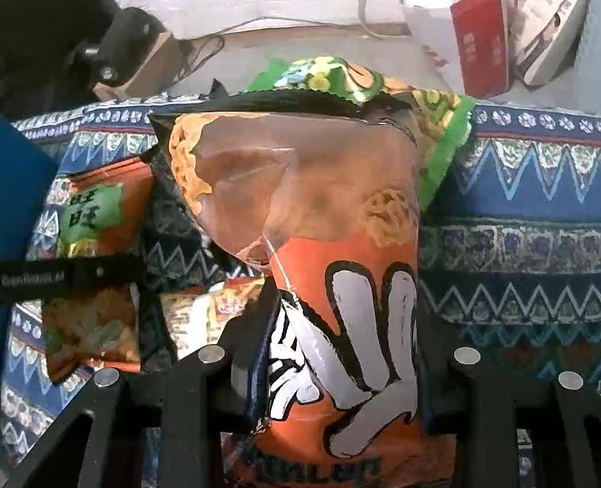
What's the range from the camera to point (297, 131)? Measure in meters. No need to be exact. 0.10 meters.
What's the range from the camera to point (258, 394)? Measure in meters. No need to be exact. 0.08 meters.
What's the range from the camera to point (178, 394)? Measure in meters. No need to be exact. 0.07 meters.
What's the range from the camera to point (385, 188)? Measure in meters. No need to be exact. 0.10 meters.
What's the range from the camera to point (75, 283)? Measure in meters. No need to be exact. 0.15 meters.
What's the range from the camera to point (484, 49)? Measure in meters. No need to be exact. 0.47 meters.
